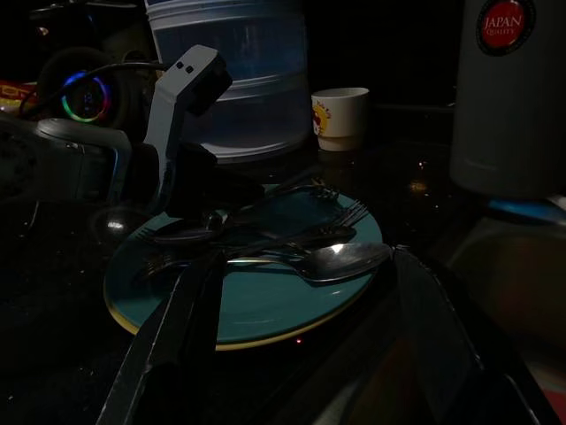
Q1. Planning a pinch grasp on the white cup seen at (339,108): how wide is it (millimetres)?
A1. 78 millimetres

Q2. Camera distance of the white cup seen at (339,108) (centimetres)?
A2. 50.7 centimetres

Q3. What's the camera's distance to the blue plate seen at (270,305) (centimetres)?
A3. 23.1 centimetres

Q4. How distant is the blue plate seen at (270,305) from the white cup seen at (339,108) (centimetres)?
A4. 35.4 centimetres

